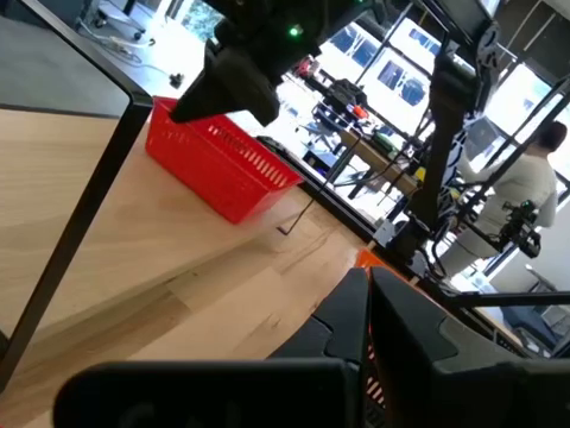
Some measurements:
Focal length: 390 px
How far do the fingertips need to slide left or right to match up with the red basket at (223, 164)?
1. 12 cm left
2. 12 cm right
Answer: 1. 12 cm left
If the end effector travels 50 cm straight along where it's pointed, does it stop short of the red basket at (223, 164)?
1. Yes
2. No
Answer: 2. No
